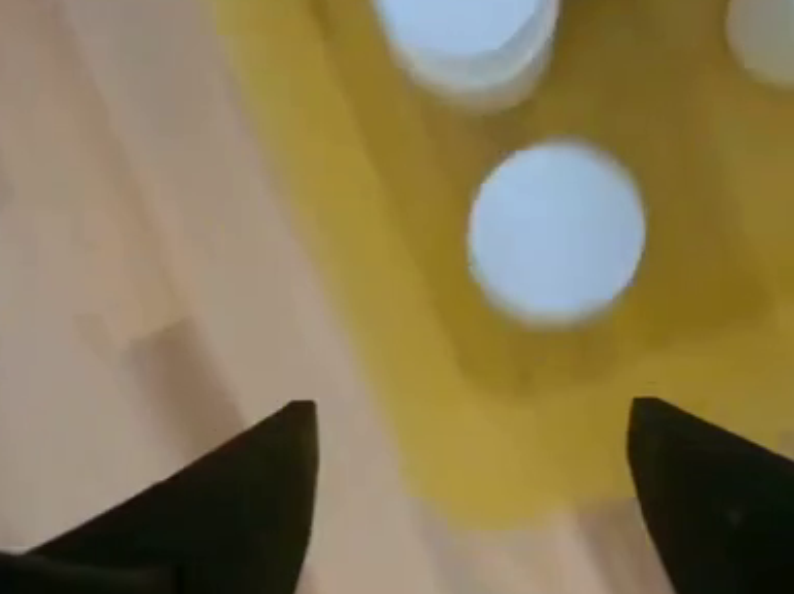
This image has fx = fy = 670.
Counting only the direction the gripper points, the bottle is ahead of the jaw tips by 1.4 inches.
On the wrist cam picture, the bottle is away from where the fingers aim, vertically, by 1.0 inches up.
To be in line with the bottle, the fingertips should slide 0.7 inches to the right.
